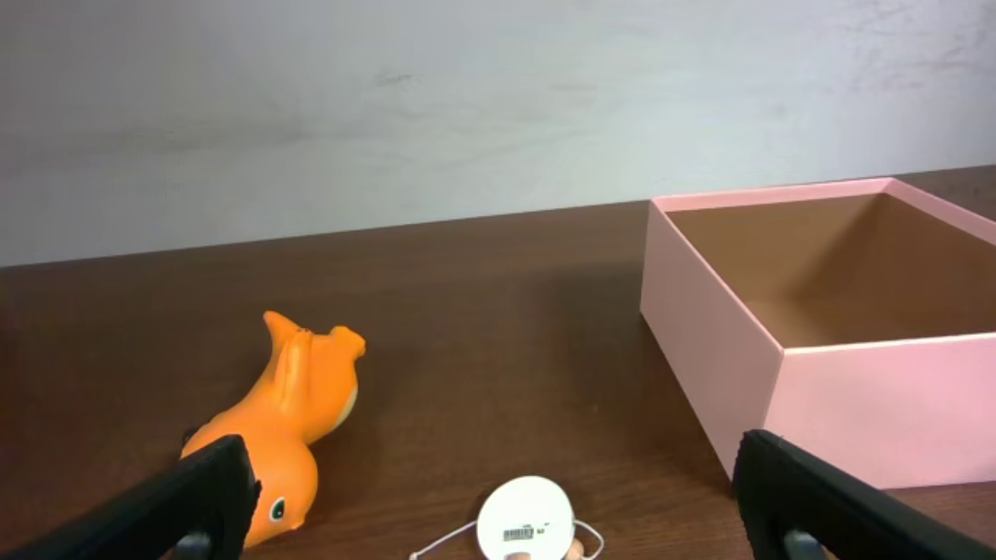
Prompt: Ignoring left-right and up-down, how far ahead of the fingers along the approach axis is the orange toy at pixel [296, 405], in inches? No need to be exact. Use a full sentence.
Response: In the pointing direction, the distance still to close between the jaws and the orange toy at pixel [296, 405] is 6 in.

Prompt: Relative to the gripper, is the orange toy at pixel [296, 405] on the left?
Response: yes

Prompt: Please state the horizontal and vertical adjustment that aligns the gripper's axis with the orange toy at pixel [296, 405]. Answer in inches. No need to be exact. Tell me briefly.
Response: It's 4 in to the left and 4 in down.

